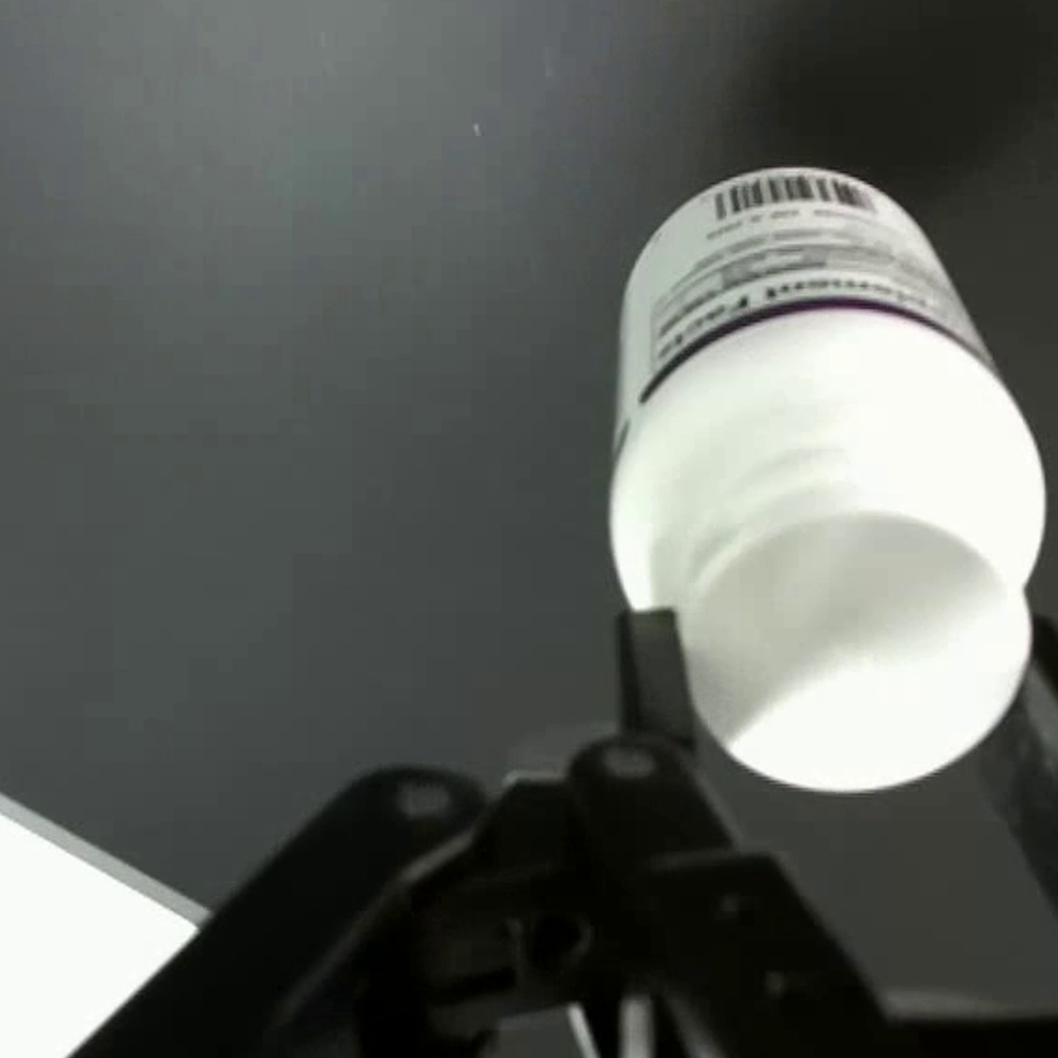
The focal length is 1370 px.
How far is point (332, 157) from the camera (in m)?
0.31
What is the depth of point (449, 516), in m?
0.36
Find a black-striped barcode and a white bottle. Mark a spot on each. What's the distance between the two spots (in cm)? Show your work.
Black-striped barcode: pixel (785, 187), depth ≈ 21.6 cm
White bottle: pixel (826, 503), depth ≈ 15.6 cm
Offset across the image ≈ 5.2 cm
Depth offset = 21.6 - 15.6 = 6.0 cm
Total distance = √(offset across the image² + depth offset²) = √(5.2² + 6.0²) = 7.9 cm
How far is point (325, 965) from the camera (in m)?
0.10
